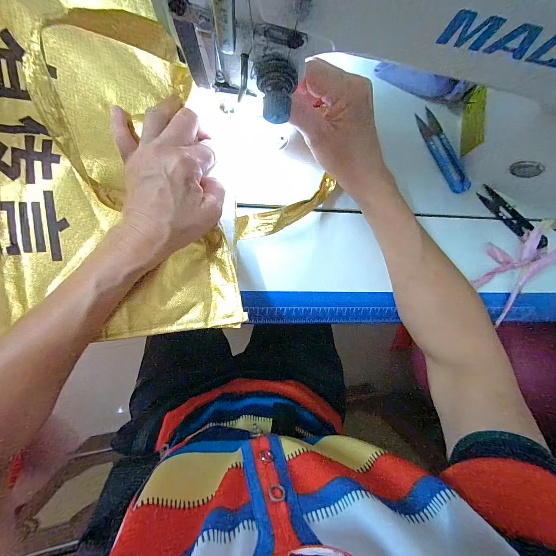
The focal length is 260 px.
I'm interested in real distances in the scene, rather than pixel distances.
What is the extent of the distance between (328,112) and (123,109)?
18.7 centimetres

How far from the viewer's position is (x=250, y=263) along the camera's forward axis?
27.6 cm

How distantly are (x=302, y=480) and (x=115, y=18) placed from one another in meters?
0.395

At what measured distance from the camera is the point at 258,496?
214mm

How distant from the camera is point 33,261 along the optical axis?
0.229 m

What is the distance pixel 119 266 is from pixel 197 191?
86 mm

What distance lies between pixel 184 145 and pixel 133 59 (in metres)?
0.104

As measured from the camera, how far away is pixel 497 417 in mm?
230

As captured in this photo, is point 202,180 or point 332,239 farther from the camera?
point 332,239

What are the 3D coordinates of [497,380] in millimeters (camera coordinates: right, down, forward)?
(204, 95, 243)

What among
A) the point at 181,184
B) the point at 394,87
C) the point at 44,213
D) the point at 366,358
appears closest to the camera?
the point at 181,184

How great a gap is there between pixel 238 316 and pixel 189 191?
4.59 inches

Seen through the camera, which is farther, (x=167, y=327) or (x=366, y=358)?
(x=366, y=358)

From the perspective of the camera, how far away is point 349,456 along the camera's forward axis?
0.272 m

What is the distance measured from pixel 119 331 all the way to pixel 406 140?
0.362 m

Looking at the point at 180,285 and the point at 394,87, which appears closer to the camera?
the point at 180,285

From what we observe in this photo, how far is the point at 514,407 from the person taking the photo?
0.765 feet

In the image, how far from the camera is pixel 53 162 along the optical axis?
228mm

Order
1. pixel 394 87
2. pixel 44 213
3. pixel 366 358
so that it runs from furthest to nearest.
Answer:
pixel 366 358, pixel 394 87, pixel 44 213

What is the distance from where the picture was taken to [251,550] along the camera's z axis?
178 mm

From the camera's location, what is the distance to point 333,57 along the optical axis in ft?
0.921

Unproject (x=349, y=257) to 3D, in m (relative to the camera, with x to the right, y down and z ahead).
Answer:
(0.079, -0.023, 0.287)

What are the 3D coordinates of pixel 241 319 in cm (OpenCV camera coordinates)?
(-3.4, 3.9, 24.4)
